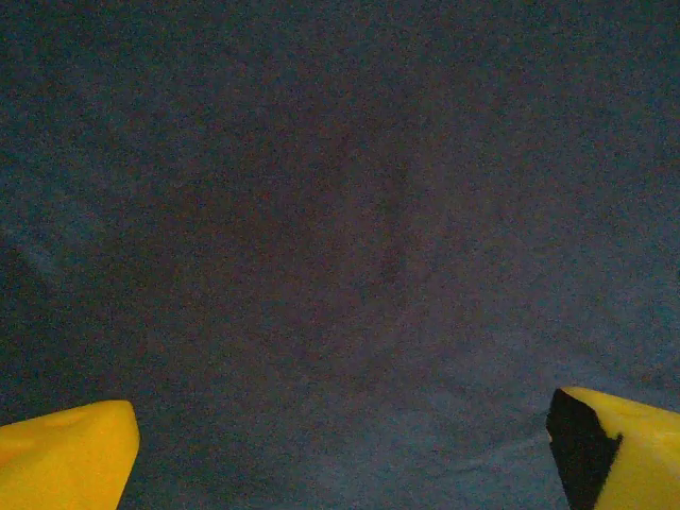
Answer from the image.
> So which is further, point (142, 415) or point (674, 327)?
point (674, 327)
> How far apart, point to point, are point (283, 217) and point (322, 28) (centimetres)? Round it.
5 centimetres
> Quick one: depth of point (327, 337) (centimetres)? Round it.
15 centimetres
> What is the distance between the camera and point (514, 475) (centimetres)? Round it.
21 centimetres
> Depth reading at point (322, 28) (centimetres)? Round it.
11 centimetres
> Is the gap between the camera and point (283, 217) smaller than 8 centimetres? (yes/no)
no
